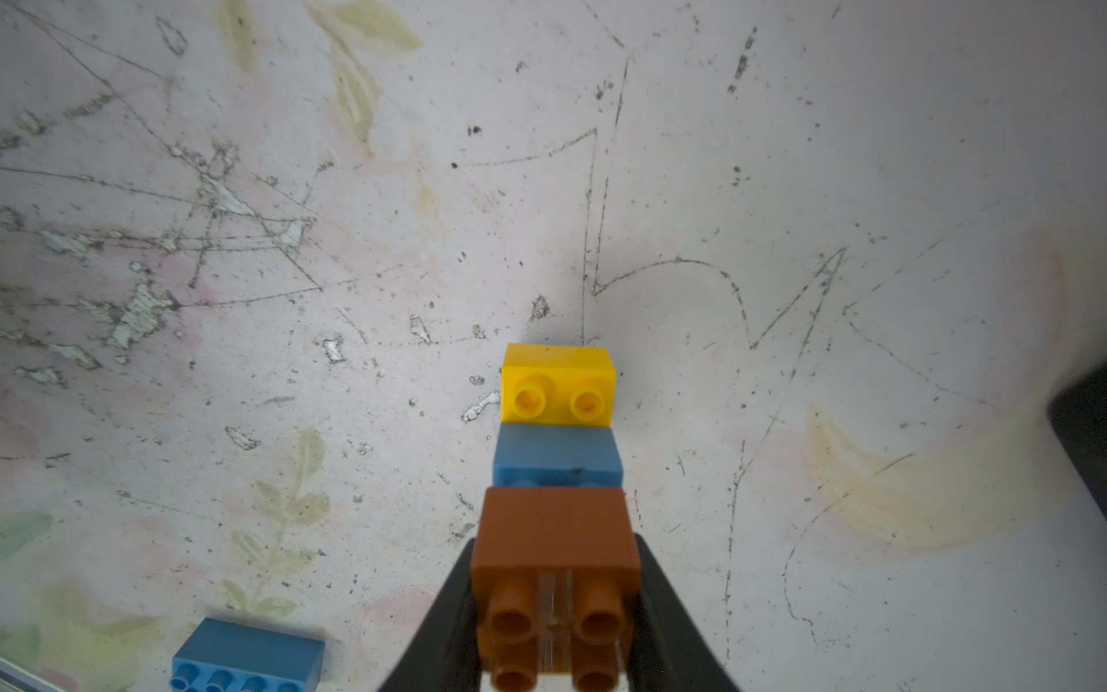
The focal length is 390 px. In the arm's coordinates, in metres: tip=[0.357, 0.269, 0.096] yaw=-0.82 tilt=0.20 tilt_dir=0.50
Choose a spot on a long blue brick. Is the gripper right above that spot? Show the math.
Long blue brick: at (543, 455)
Where the gripper would land: (550, 561)
Offset right in the image ≈ -0.001 m
Offset up in the image ≈ 0.021 m
Image right, in the arm's axes = (cos(yaw), sin(yaw)) = (cos(-0.82), sin(-0.82)) = (0.682, -0.731)
Image up, in the arm's axes = (-sin(yaw), cos(yaw)) = (0.731, 0.682)
Move = offset right * image right + offset up * image up = -0.001 * (0.682, -0.731) + 0.021 * (0.731, 0.682) = (0.015, 0.015) m
Goal = tip + move = (0.357, 0.269) + (0.015, 0.015) = (0.372, 0.284) m
Distance to move = sqrt(0.015^2 + 0.015^2) = 0.021 m
Lined up (within 0.02 m)? 0.021 >= 0.02, so no
